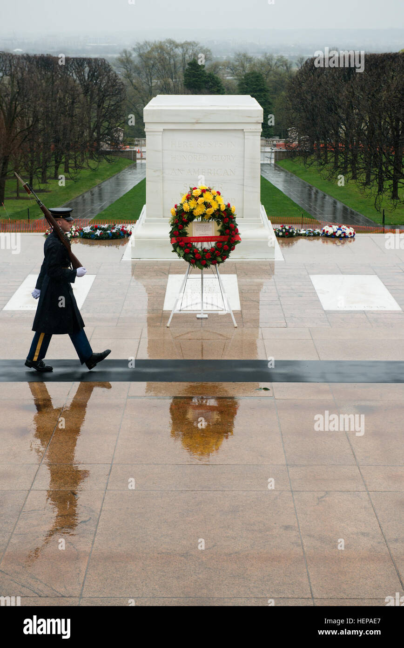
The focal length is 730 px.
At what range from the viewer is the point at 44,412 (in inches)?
285

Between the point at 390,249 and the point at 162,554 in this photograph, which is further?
the point at 390,249

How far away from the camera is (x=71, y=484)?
5.87m

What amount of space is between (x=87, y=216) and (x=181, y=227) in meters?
20.8

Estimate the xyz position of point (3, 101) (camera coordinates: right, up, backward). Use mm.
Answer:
(-10729, 11984, -39188)

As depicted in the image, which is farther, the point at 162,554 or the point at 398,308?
the point at 398,308

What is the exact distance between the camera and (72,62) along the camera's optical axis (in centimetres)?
5725

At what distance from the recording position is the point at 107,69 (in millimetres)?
57000

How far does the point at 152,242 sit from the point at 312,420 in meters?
7.39

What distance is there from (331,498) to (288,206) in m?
27.9

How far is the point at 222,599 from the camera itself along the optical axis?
177 inches

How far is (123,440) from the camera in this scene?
21.7 feet

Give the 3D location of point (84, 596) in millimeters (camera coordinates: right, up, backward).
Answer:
(-733, -1693, -4531)

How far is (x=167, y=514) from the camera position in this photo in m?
5.41

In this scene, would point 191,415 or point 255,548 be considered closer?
point 255,548

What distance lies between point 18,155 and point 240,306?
1024 inches

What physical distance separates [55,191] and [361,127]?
52.3ft

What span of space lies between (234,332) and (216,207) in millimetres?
1691

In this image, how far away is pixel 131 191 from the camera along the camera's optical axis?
3841cm

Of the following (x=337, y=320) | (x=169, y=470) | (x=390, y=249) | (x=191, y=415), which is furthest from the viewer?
(x=390, y=249)

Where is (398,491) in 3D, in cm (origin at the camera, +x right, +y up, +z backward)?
(155, -132, -574)

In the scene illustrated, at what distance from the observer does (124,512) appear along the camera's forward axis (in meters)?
5.45

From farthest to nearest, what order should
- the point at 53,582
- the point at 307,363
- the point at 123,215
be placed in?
the point at 123,215, the point at 307,363, the point at 53,582
